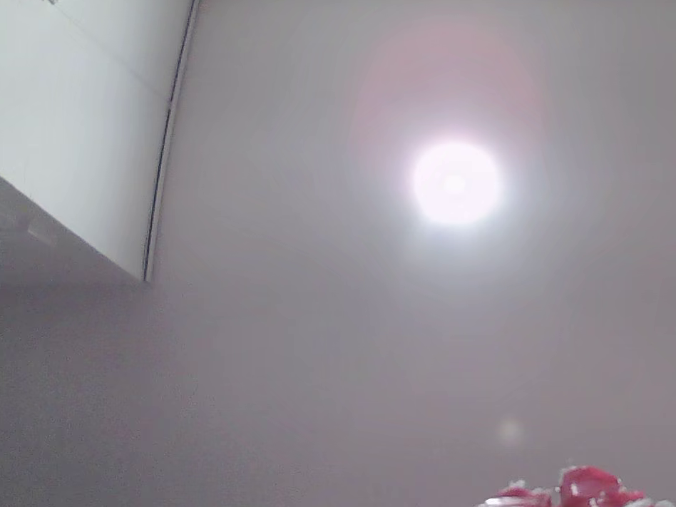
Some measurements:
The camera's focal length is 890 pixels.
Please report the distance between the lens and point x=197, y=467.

27 inches.

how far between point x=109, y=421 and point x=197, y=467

4 inches.

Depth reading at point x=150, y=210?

29 inches.

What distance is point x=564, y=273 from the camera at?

27 inches.

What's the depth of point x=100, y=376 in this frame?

29 inches.

